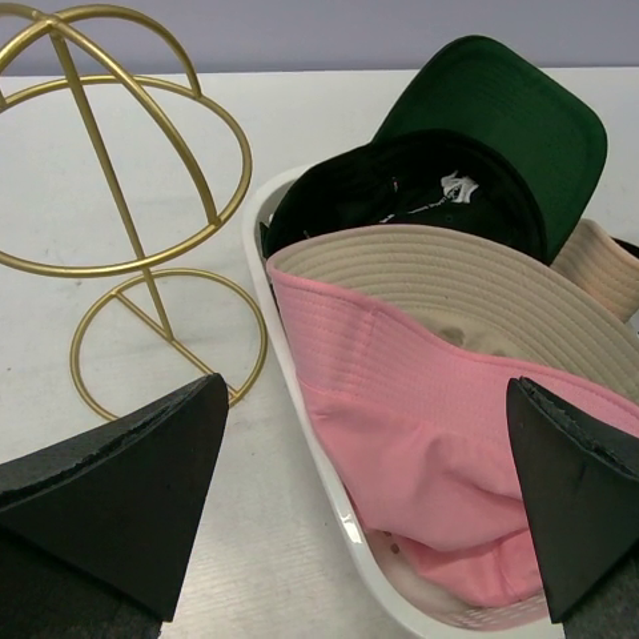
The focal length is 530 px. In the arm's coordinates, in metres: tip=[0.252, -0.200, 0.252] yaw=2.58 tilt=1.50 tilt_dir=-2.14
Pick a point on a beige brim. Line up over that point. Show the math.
Beige brim: at (478, 293)
Going straight down, the gripper lands at: (319, 555)
Error right in the picture ≈ 0.090 m
Error up in the picture ≈ 0.154 m
Picture right, in the arm's axes = (cos(yaw), sin(yaw)) = (cos(2.58), sin(2.58)) = (-0.846, 0.533)
Picture up, in the arm's axes = (-sin(yaw), cos(yaw)) = (-0.533, -0.846)
Move = error right × picture right + error up × picture up = 0.090 × (-0.846, 0.533) + 0.154 × (-0.533, -0.846) = (-0.158, -0.082) m
Target = tip + move = (0.252, -0.200) + (-0.158, -0.082) = (0.094, -0.282) m
Length of the move = √((-0.158)² + (-0.082)²) = 0.178 m
Already lined up (within 0.02 m)? 0.178 ≥ 0.02, so no
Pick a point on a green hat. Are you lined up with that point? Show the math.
Green hat: at (478, 92)
Going straight down, the gripper lands at: (319, 555)
Error right in the picture ≈ 0.085 m
Error up in the picture ≈ 0.303 m
Picture right, in the arm's axes = (cos(yaw), sin(yaw)) = (cos(2.58), sin(2.58)) = (-0.846, 0.533)
Picture up, in the arm's axes = (-sin(yaw), cos(yaw)) = (-0.533, -0.846)
Move = error right × picture right + error up × picture up = 0.085 × (-0.846, 0.533) + 0.303 × (-0.533, -0.846) = (-0.233, -0.211) m
Target = tip + move = (0.252, -0.200) + (-0.233, -0.211) = (0.019, -0.411) m
Length of the move = √((-0.233)² + (-0.211)²) = 0.314 m
Lined up (within 0.02 m)? 0.314 ≥ 0.02, so no
